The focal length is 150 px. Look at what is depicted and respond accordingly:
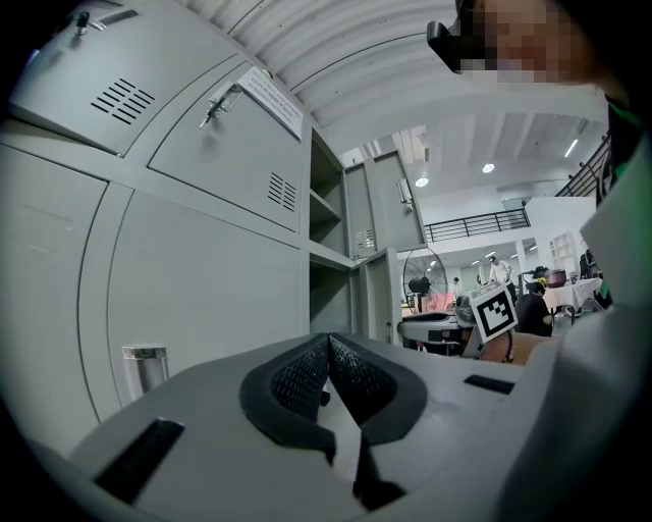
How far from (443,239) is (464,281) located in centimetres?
179.4

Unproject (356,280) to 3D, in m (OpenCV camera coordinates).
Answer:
(0.107, 0.071, 0.514)

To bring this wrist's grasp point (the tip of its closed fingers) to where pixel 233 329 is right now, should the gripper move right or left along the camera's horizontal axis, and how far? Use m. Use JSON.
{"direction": "left", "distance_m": 0.121}

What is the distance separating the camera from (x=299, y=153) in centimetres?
33.9

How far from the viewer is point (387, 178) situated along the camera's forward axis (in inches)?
20.34

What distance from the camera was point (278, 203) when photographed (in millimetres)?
264

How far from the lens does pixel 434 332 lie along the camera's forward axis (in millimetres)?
200

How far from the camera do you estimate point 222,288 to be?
16.4 cm

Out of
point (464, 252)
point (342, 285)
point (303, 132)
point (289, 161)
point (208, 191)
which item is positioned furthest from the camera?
point (464, 252)

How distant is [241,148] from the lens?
0.202 meters

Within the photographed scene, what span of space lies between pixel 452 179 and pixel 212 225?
263.83 inches

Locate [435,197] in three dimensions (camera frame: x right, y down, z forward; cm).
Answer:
(437.9, -248.6, 505.1)

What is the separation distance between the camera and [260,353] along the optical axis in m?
0.079

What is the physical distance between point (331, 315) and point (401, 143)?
16.695ft

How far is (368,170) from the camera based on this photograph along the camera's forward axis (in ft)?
1.839

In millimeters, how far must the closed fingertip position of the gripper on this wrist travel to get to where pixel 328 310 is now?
498

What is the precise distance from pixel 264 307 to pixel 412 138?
17.338 ft

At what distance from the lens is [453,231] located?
4833mm

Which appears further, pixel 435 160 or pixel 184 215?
pixel 435 160

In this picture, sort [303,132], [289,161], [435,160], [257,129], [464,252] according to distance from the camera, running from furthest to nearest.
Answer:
[464,252] > [435,160] > [303,132] > [289,161] > [257,129]

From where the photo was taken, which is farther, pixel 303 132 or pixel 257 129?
pixel 303 132

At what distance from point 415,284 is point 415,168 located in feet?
15.681

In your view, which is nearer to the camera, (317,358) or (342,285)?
(317,358)

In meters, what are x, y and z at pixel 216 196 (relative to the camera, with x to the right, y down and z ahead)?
(-0.140, -0.083, 0.168)

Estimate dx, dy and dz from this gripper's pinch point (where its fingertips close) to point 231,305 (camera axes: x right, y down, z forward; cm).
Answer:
(-12.3, 0.3, 6.0)

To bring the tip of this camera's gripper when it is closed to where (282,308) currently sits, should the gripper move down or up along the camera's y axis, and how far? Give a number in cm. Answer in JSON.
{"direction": "down", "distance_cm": 2.5}

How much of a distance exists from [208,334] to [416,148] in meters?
5.577
